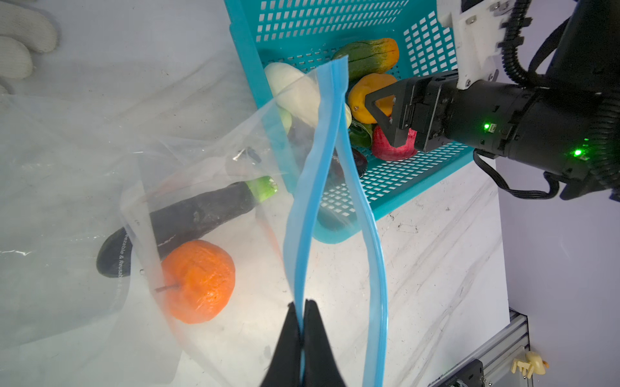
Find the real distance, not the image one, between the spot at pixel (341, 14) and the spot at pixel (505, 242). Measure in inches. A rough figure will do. Approx. 25in.
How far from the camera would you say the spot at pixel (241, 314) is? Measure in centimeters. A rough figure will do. Approx. 27cm.
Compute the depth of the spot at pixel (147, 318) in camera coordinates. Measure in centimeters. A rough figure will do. Approx. 24cm.
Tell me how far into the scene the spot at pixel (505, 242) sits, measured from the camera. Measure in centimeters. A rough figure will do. Approx. 56cm.
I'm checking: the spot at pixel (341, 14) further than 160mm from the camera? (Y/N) Y.
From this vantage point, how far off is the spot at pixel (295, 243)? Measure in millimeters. Approx. 92mm.
